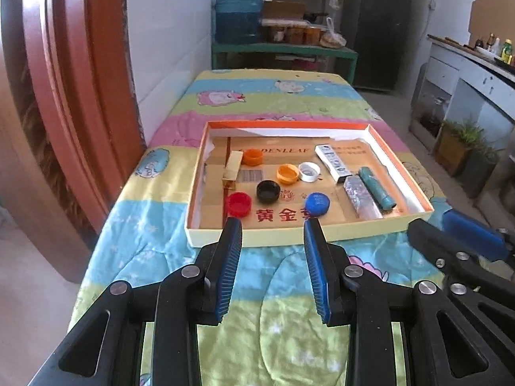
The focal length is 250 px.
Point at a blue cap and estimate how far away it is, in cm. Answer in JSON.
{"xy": [316, 203], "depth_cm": 29.3}
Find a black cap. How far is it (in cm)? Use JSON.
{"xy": [268, 190], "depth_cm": 31.2}
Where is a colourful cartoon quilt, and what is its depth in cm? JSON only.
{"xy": [271, 95], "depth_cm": 60.3}
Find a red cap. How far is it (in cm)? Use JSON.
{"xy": [239, 204], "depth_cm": 29.1}
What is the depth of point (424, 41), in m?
1.894
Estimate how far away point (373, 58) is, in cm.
216.0
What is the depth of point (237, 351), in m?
0.162
